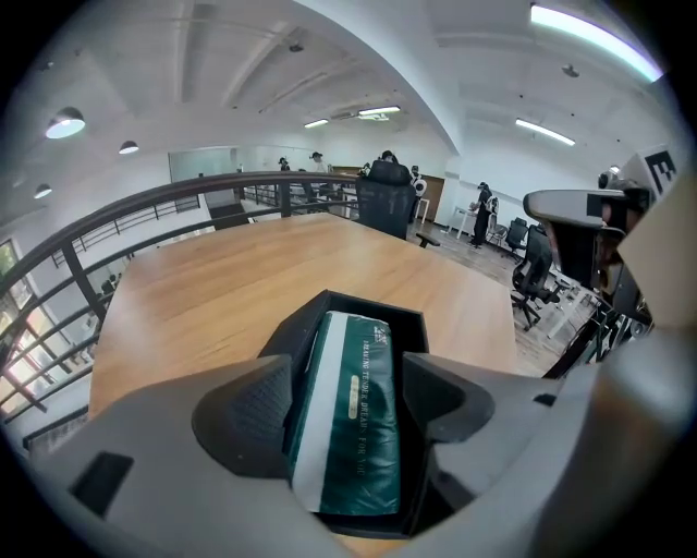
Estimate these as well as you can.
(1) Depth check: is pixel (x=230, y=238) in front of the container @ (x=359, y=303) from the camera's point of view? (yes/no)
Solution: no
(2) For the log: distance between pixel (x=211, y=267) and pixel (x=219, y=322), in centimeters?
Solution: 21.6 cm
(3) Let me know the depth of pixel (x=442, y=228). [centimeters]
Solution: 435.6 cm
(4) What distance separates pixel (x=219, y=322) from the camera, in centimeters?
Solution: 24.4 cm
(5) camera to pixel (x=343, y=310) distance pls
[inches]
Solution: 8.2 in
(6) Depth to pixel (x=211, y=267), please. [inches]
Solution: 14.7 in
